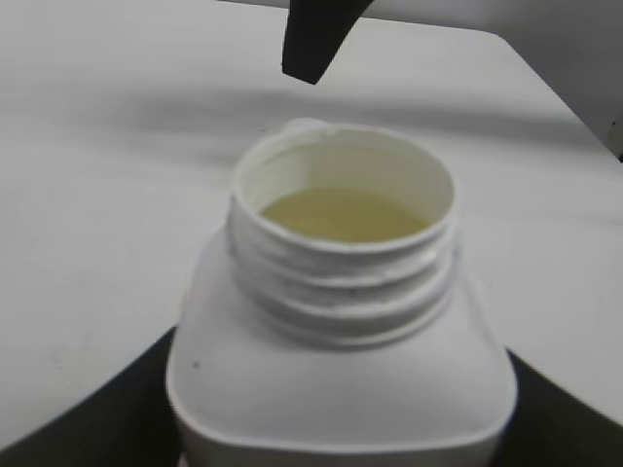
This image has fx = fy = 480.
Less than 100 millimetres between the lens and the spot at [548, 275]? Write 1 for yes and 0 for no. 0
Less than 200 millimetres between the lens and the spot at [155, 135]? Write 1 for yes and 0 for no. 0
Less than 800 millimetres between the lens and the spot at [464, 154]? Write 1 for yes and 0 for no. 1
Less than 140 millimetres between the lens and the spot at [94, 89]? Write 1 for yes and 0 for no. 0
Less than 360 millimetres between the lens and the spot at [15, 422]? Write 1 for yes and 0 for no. 1
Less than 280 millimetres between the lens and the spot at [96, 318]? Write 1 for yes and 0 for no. 1
